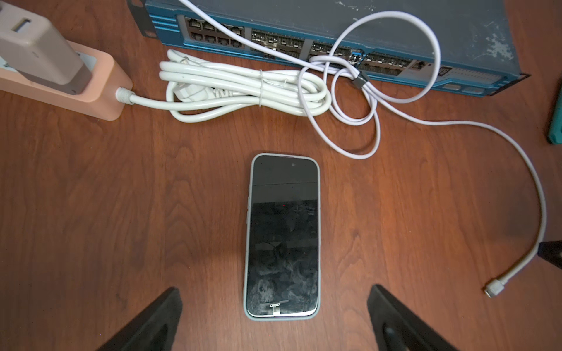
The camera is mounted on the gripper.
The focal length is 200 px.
**I want to know how far the phone at x=282, y=236 is from the camera. Use inches.**
7.7 inches

**depth check: the small plug at x=493, y=288 beyond the point at x=253, y=228? (yes/no)**
Yes

**What distance is there between the phone at x=282, y=236 and the brown table at x=91, y=213? Use inches.**
7.0 inches

**Tell me whether the point at x=339, y=28 is closer to the camera than the brown table at x=91, y=213. (yes/no)**
No

